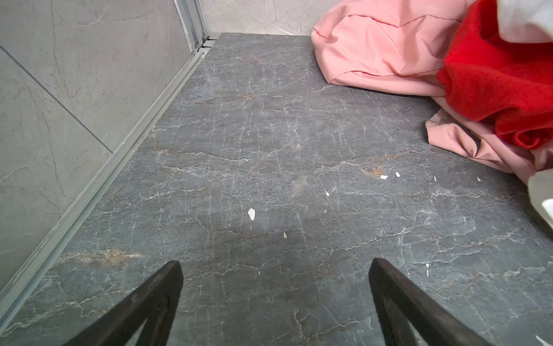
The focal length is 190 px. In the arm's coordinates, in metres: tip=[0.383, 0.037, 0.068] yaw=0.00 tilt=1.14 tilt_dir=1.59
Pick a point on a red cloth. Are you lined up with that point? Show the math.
Red cloth: at (496, 75)
Where the gripper would land if lowered straight down: (278, 294)
Error right in the image: about 0.183 m
Error up in the image: about 0.130 m
Image right, in the arm's axes = (cos(yaw), sin(yaw)) = (cos(0.00), sin(0.00)) = (1.000, 0.000)
Image up, in the arm's axes = (-sin(yaw), cos(yaw)) = (0.000, 1.000)
Move = error right * image right + error up * image up = 0.183 * (1.000, 0.000) + 0.130 * (0.000, 1.000) = (0.183, 0.130) m
New position = tip + move = (0.383, 0.037) + (0.183, 0.130) = (0.566, 0.167) m
Distance to move = sqrt(0.183^2 + 0.130^2) = 0.224 m
Lined up (within 0.02 m)? 0.224 >= 0.02, so no
